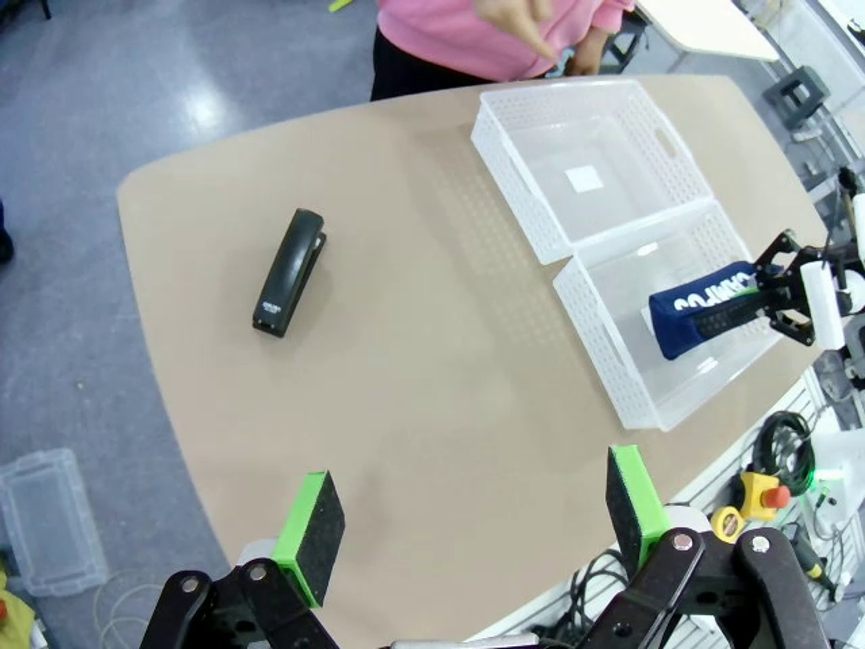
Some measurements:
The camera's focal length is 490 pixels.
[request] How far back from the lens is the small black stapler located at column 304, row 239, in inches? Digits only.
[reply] 17.2
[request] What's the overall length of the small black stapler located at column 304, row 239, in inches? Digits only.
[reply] 4.7
